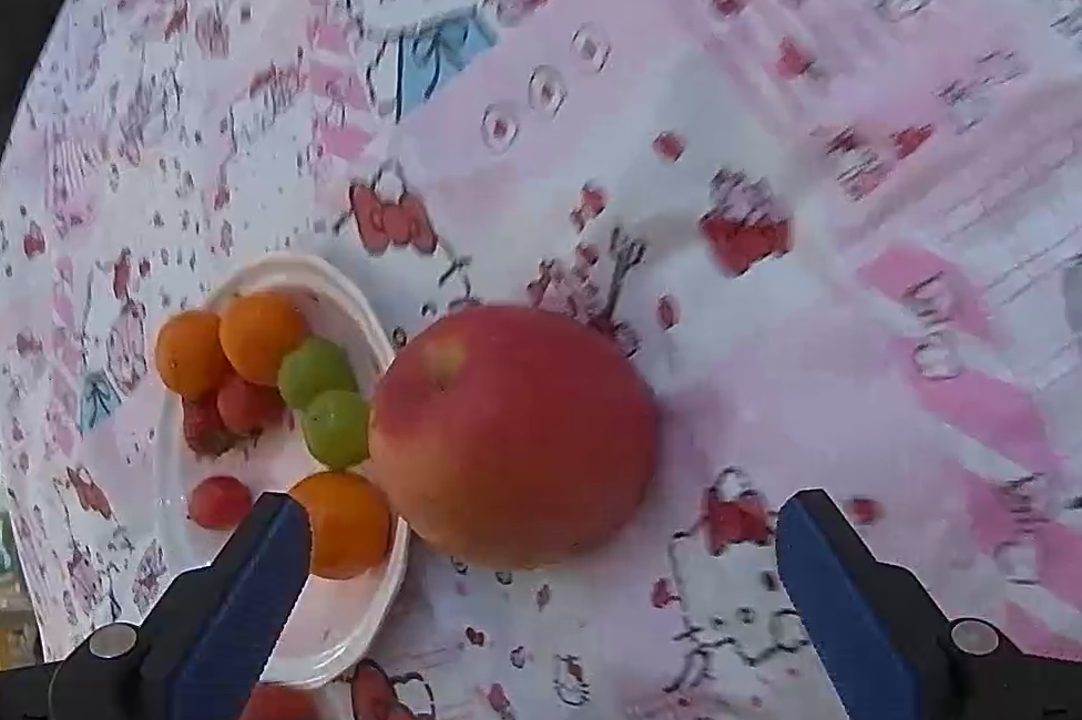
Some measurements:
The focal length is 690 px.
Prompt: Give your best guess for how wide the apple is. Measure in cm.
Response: 8

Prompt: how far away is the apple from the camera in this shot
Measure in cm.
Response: 17

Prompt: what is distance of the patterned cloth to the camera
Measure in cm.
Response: 16

